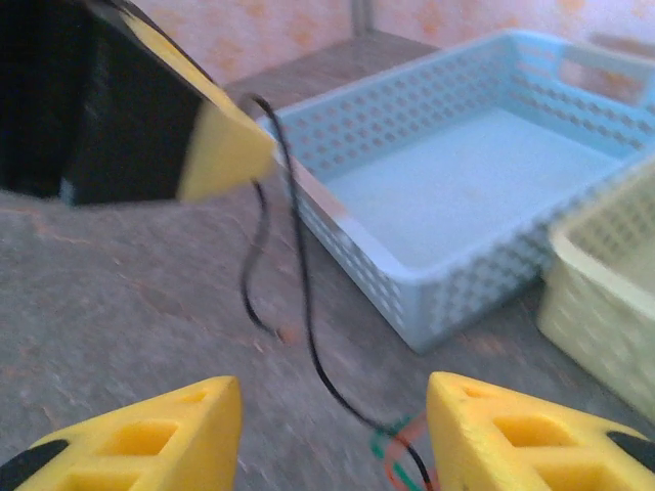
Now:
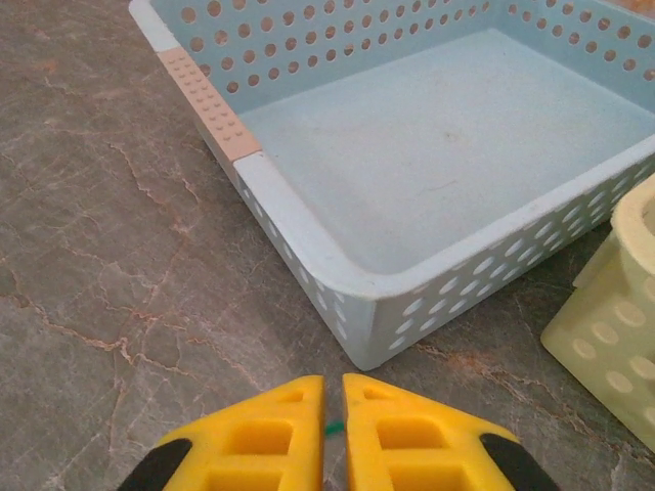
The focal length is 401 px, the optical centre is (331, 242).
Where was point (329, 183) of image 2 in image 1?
[383, 232]
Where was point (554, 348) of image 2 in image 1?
[547, 332]
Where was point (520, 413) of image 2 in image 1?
[527, 376]
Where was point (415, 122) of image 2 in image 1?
[442, 185]
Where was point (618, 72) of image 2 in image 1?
[597, 136]
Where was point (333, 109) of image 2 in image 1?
[381, 180]
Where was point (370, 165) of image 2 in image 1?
[412, 217]
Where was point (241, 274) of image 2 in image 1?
[327, 295]
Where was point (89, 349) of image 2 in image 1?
[235, 345]
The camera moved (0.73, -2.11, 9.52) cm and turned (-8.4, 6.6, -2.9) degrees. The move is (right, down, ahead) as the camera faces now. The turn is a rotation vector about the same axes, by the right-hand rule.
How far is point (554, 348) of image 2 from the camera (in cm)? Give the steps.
Same point in image 1: (547, 332)
Lens distortion: small
With the camera's turn undone = (547, 332) rotated by (8.4, -6.6, 2.9) degrees = (484, 278)
Shift in x = 484 − 554 = -70 px
Pixels from centre = 484 − 331 = 153 px
Depth = (focal length × move right − pixels from centre × move ahead) ÷ shift = (401 × 0.73 − 153 × 9.52) ÷ (-70) = (292.73 − 1456.56) ÷ (-70) = -1163.83 ÷ (-70) = 16.6 cm
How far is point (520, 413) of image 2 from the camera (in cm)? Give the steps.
Same point in image 1: (527, 376)
Lens distortion: small
With the camera's turn undone = (527, 376) rotated by (8.4, -6.6, 2.9) degrees = (462, 316)
Shift in y = 316 − 413 = -97 px
Pixels from centre = 316 − 242 = 74 px
Depth = (focal length × move down − pixels from centre × move ahead) ÷ shift = (401 × (-2.11) − 74 × 9.52) ÷ (-97) = (-846.11 − 704.48) ÷ (-97) = -1550.59 ÷ (-97) = 16.0 cm
